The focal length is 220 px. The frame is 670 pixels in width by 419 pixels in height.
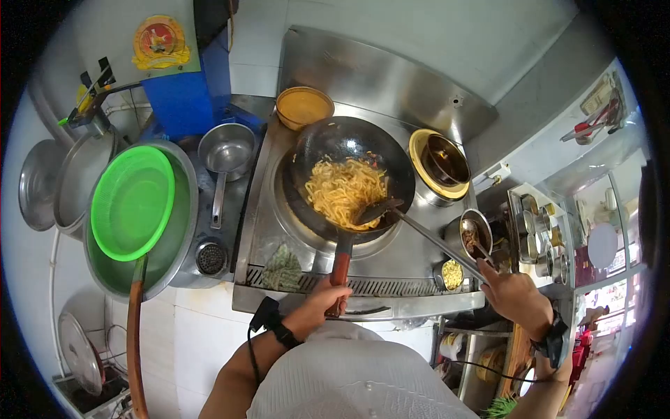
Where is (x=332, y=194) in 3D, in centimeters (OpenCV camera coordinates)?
(1.0, -5.3, 54.3)

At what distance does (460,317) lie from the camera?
106.4 cm

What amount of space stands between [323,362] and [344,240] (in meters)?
0.280

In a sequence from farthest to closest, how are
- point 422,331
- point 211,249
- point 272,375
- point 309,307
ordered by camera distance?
point 422,331
point 211,249
point 309,307
point 272,375

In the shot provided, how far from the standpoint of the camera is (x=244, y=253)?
1.721 feet

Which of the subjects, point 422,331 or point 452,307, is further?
point 422,331

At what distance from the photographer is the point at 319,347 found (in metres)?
0.259

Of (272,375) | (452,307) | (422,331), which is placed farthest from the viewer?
(422,331)

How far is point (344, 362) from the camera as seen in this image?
0.718 ft

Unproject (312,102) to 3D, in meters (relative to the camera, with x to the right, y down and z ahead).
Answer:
(-0.056, -0.409, 0.704)

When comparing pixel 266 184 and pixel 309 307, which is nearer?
pixel 309 307

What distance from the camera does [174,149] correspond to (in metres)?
0.437

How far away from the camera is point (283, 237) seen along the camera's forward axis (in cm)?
59.3

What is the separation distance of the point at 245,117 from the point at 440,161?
2.452ft

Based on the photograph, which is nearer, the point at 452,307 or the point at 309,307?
the point at 309,307

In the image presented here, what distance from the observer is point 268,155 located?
64.3cm

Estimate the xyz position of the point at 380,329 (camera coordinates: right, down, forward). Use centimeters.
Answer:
(33.3, 73.2, 120.2)

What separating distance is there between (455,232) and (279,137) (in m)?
0.728

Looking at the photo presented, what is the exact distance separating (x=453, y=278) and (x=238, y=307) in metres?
0.657

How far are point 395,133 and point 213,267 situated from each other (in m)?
0.808

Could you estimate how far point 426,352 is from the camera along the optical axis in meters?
1.253

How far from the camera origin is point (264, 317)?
1.105ft

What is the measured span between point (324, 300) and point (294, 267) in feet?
0.671
